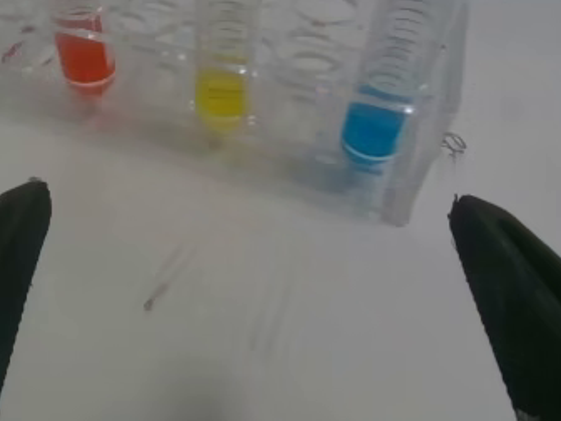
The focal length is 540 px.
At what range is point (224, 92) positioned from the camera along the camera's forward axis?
253 millimetres

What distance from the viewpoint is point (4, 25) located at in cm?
33.8

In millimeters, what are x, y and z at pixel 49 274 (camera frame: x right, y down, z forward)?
(-104, 29, 232)

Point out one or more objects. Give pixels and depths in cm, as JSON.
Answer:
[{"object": "blue tube", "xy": [376, 127], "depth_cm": 25.0}, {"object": "red tube", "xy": [84, 52], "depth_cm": 26.0}]

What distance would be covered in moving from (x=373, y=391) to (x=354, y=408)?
0.011 metres

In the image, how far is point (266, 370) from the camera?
8.65 inches

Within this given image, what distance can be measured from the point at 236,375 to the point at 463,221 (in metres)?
0.128

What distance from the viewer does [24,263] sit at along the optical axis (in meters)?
0.100

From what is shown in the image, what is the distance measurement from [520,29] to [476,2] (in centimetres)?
3.8

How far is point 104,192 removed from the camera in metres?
0.264

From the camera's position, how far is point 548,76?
36.7 cm

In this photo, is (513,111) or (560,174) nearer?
(560,174)

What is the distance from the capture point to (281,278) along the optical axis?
248mm

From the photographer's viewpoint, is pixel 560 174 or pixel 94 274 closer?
pixel 94 274

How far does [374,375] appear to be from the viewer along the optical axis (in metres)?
0.226

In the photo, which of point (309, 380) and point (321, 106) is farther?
point (321, 106)

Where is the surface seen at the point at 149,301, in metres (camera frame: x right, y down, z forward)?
(-0.058, 0.040, 0.231)

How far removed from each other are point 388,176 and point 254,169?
70 millimetres
